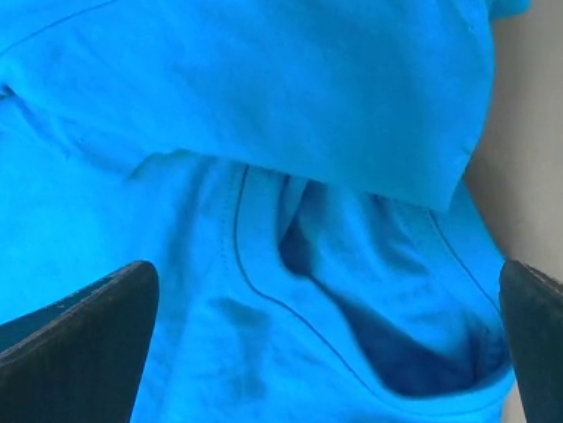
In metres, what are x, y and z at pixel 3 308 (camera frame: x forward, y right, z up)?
(0.256, -0.117, -0.041)

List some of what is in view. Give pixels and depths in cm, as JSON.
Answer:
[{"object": "blue t-shirt", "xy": [240, 59], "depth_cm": 16.9}]

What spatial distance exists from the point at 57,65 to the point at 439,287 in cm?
14.3

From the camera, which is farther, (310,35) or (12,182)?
(12,182)

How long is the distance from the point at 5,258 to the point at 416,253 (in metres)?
0.168

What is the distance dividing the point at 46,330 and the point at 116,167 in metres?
0.116

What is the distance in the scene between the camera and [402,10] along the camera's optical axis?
15.4 centimetres

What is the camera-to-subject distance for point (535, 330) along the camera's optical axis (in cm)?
11.9

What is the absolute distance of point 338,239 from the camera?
0.196 metres

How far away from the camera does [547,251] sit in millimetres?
186

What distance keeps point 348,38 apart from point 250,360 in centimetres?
12.4

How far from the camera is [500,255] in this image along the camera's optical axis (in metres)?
0.178

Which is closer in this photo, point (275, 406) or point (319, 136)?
point (319, 136)

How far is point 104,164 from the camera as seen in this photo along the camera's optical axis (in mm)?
208

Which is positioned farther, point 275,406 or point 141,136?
point 275,406

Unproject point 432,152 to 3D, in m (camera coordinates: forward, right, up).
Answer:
(0.159, 0.043, 0.017)

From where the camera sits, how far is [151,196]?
21.6 centimetres

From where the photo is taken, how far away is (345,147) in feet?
0.541
